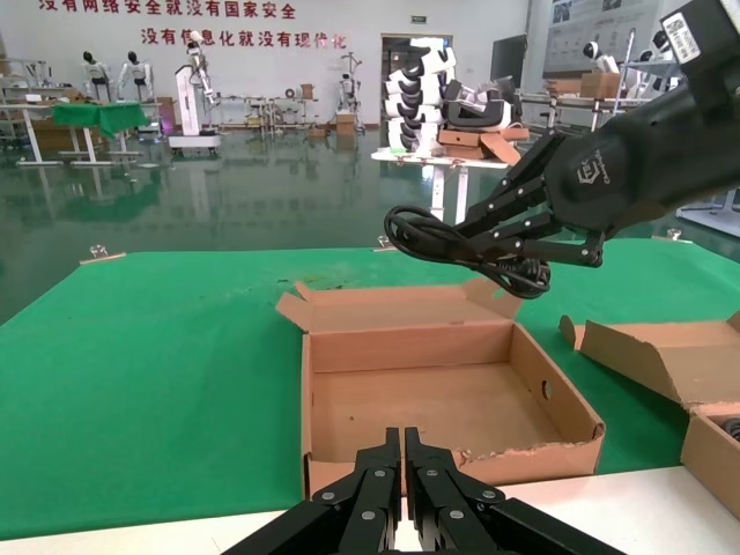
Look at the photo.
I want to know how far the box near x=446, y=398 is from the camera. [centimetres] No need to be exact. 48
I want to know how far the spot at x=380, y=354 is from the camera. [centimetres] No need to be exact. 53
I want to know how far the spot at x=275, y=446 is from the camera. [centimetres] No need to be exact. 42
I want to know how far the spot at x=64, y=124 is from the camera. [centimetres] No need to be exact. 436
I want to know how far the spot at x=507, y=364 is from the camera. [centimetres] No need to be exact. 54
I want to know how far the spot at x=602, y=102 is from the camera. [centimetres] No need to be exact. 451
